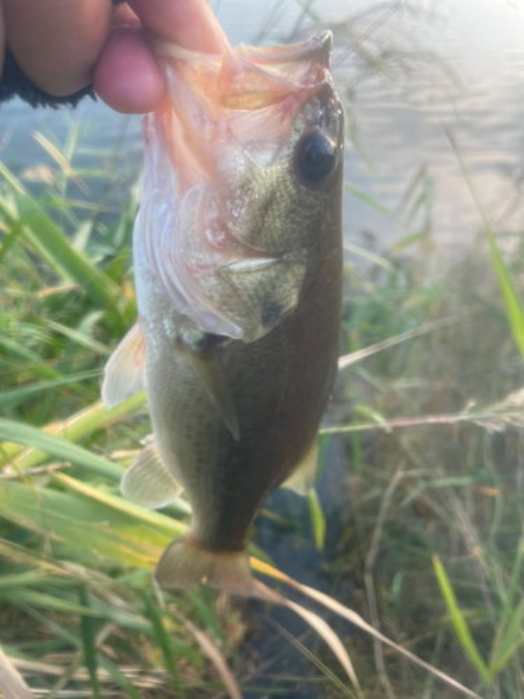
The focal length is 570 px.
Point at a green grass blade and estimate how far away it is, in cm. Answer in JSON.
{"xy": [460, 621], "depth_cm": 45.4}
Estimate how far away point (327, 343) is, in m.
0.38
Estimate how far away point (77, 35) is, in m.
0.32
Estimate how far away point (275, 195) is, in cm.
34.0
